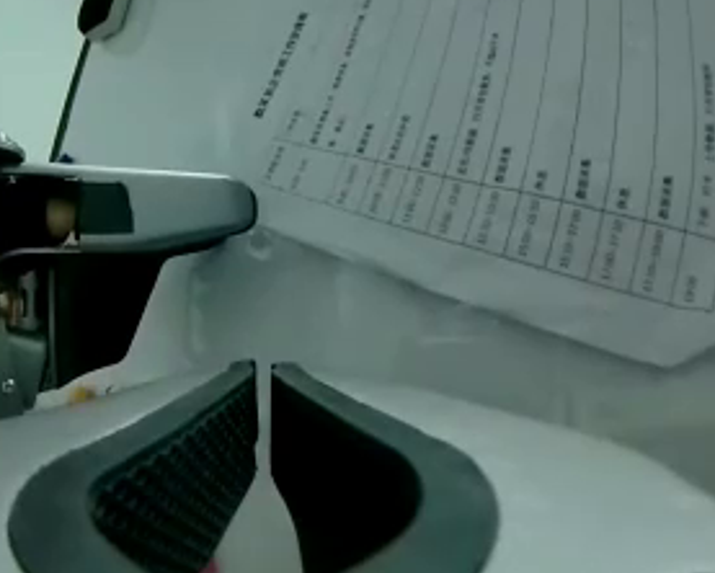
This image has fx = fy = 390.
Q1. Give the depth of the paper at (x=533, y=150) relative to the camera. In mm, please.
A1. about 162 mm

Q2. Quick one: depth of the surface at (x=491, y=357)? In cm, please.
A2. about 16.7 cm

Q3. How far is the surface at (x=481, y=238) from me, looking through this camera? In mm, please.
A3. about 170 mm

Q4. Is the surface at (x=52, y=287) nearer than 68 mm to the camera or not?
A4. no

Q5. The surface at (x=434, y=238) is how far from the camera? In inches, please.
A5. about 7.0 in

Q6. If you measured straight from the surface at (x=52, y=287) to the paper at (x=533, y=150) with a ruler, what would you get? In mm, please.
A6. about 210 mm

